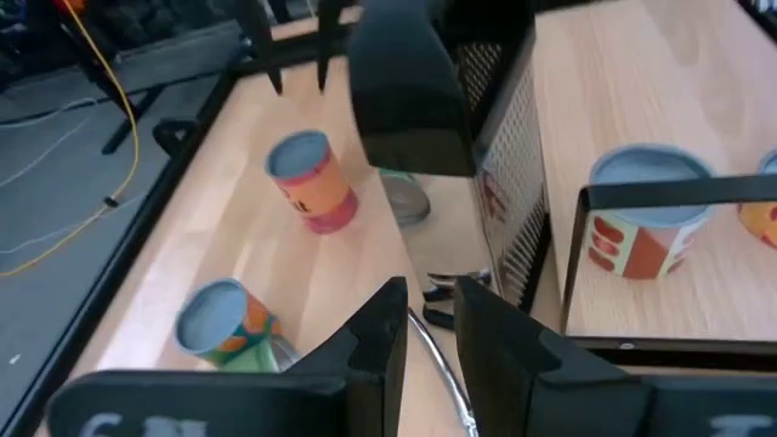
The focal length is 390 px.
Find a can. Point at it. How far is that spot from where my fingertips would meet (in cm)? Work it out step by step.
Where the fingertips would meet: pixel (428, 292), depth ≈ 11.0 cm
Can: pixel (304, 170), depth ≈ 35.6 cm
Forward = object depth − fingertip depth = 35.6 − 11.0 = 24.6 cm
Right of the fingertips ≈ -9.0 cm
Down from the fingertips ≈ -6.7 cm
Distance = √(forward² + right² + down²) = √(24.6² + (-9.0)² + (-6.7)²) = 27.0 cm
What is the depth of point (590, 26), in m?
0.43
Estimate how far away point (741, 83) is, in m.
0.32
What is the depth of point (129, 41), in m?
3.56
